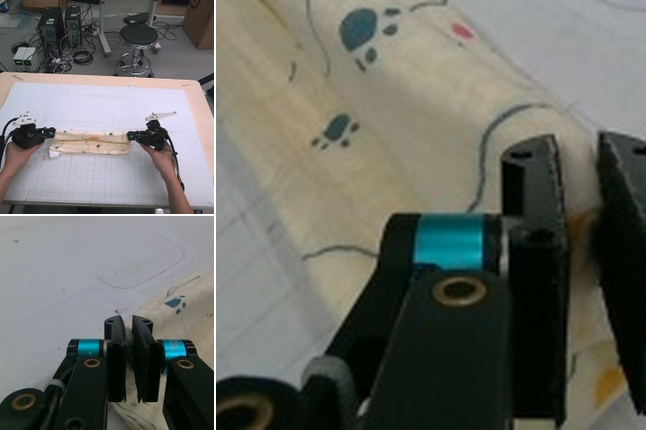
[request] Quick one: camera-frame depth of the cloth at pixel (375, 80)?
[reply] 16.4 cm.
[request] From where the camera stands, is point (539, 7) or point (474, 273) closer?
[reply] Point (474, 273).
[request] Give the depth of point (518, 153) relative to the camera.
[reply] 9.8 cm.
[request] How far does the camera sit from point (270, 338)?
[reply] 18.2 cm.
